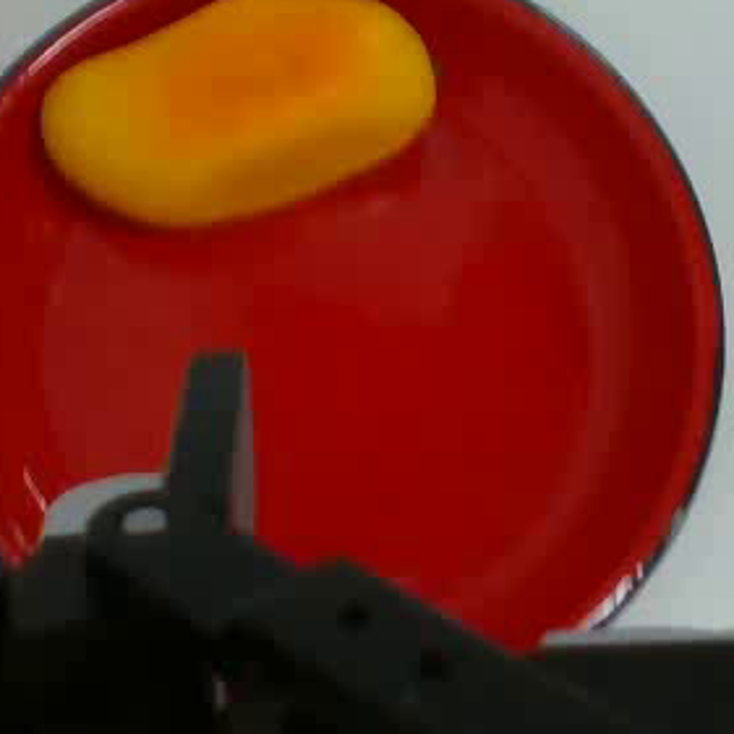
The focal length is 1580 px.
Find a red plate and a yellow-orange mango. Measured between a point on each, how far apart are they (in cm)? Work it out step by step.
Red plate: at (492, 356), depth ≈ 50.4 cm
Yellow-orange mango: at (239, 103), depth ≈ 47.2 cm
Difference across the image ≈ 11.2 cm
Depth difference = 50.4 − 47.2 = 3.2 cm
Distance = √(difference across the image² + depth difference²) = √(11.2² + 3.2²) = 11.6 cm
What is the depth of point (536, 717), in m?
0.099
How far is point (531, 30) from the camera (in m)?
0.500
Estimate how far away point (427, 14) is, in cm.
51.1
